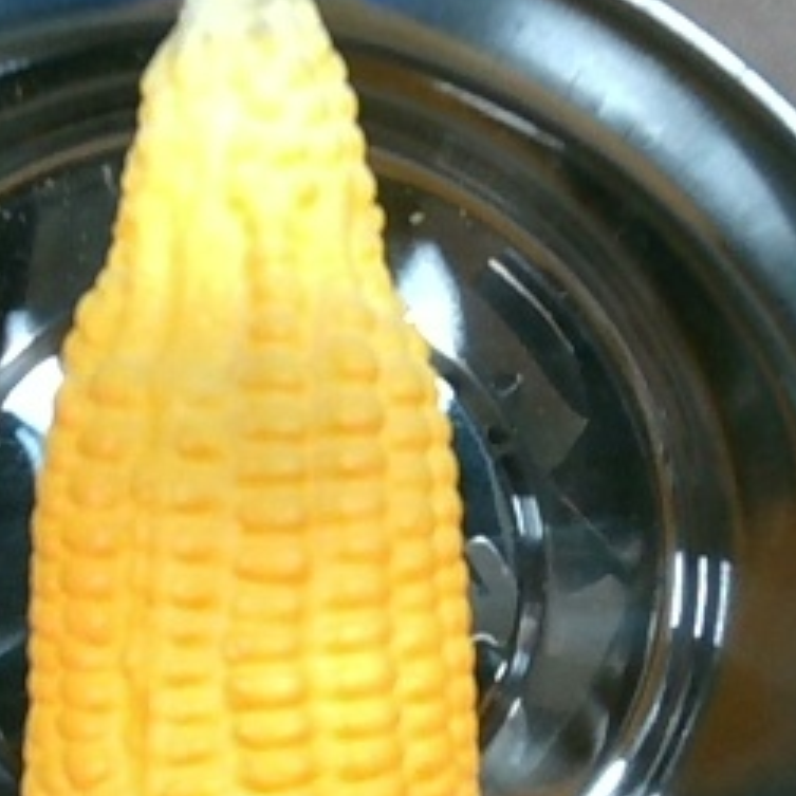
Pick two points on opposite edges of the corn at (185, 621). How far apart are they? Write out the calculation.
Physical size ≈ 4.1 cm
Edges: (30, 621), (467, 621)
Size in pixels = 467 - 30 = 437 px
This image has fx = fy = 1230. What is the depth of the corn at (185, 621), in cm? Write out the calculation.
Distance = focal length · physical size / size in pixels = 1230 · 4.1 / 437 = 11.5 cm
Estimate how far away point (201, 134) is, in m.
0.111
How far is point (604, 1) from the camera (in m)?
0.151
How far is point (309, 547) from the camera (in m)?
0.107
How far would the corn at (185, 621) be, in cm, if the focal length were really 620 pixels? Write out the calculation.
Distance = focal length · physical size / size in pixels = 620 · 4.1 / 437 = 5.8 cm
